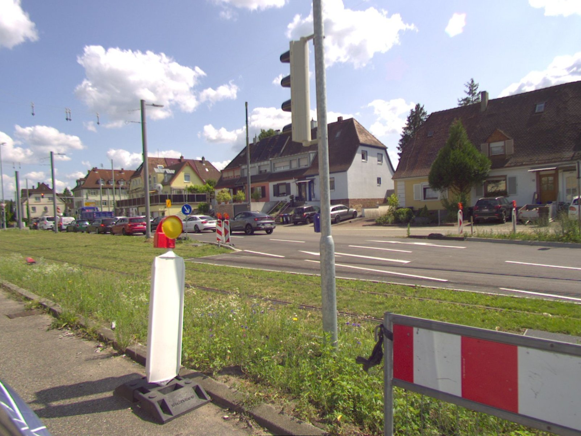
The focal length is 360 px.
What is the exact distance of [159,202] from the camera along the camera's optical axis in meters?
50.9

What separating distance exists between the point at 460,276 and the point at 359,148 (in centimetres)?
2987

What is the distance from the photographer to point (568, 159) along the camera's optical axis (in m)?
22.7

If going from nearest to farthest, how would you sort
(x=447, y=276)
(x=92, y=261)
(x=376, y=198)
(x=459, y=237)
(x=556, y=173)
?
(x=447, y=276)
(x=92, y=261)
(x=459, y=237)
(x=556, y=173)
(x=376, y=198)

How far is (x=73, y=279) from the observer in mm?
8513

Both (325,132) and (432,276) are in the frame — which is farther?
(432,276)

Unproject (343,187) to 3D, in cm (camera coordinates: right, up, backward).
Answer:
(518, 290, -3535)

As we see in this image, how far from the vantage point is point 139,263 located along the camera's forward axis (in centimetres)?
1309

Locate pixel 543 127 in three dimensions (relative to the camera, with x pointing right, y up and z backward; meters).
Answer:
(17.96, 6.22, -25.41)

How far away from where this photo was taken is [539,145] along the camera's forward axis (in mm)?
24904

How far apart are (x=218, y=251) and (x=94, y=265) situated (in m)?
4.74

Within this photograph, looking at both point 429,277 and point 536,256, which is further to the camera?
point 536,256

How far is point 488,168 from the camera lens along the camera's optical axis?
973 inches

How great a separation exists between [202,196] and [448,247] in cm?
5347

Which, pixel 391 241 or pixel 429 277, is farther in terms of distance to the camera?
pixel 391 241

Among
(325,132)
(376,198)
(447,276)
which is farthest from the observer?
(376,198)

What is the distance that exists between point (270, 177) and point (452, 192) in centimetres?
2151

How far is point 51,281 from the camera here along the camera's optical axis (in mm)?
8473

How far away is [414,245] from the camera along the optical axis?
1415 cm

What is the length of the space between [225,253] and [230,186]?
33874mm

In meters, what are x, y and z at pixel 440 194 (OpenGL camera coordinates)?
(12.00, 1.85, -28.79)

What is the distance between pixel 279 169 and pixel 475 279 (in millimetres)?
36486

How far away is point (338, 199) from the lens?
3589 cm
